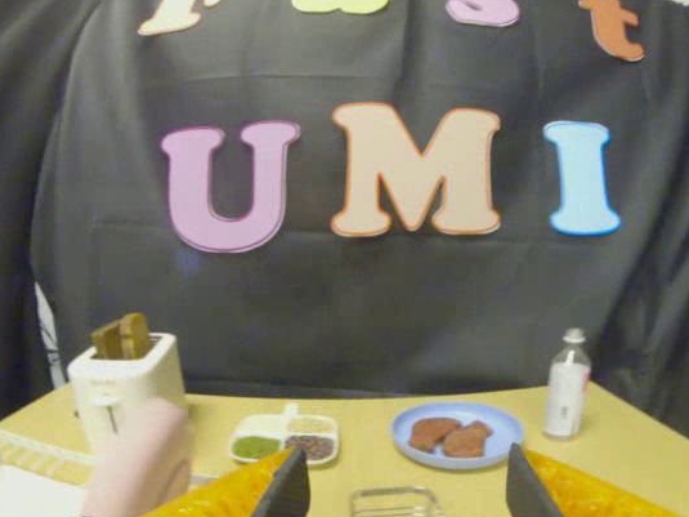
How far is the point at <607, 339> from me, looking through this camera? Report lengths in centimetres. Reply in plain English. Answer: It's roughly 88.0 cm from the lens.
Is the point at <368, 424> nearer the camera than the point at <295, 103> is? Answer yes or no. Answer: Yes.
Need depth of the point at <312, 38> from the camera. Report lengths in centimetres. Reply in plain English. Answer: Approximately 90.0 cm.
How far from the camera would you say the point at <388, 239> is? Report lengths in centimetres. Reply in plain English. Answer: It's roughly 91.3 cm from the lens.
